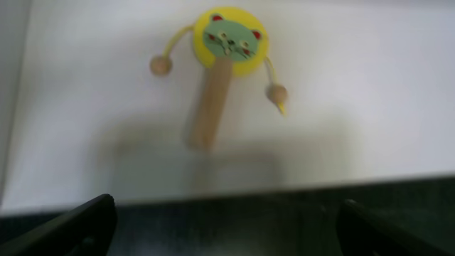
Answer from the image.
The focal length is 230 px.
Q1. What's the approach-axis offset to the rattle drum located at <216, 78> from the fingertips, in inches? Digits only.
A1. 3

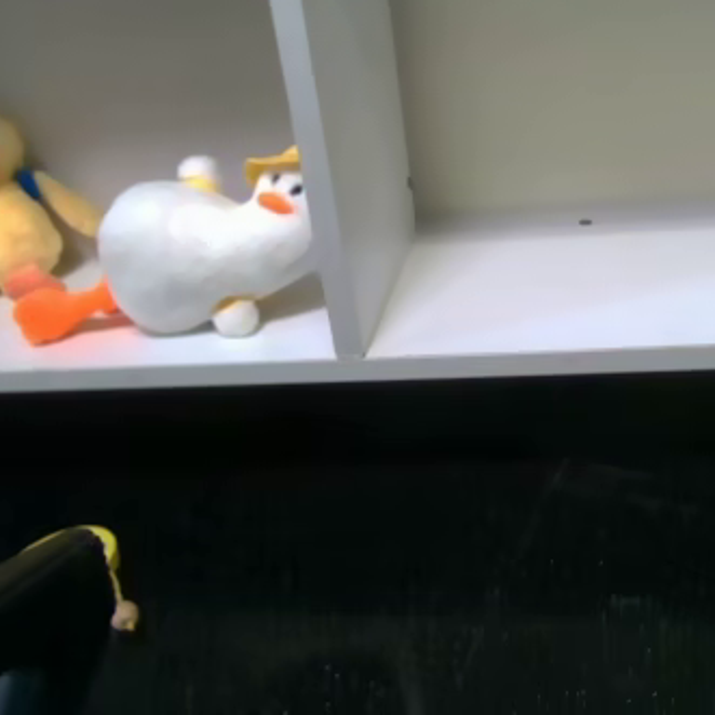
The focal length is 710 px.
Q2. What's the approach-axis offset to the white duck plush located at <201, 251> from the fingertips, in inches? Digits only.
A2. 10

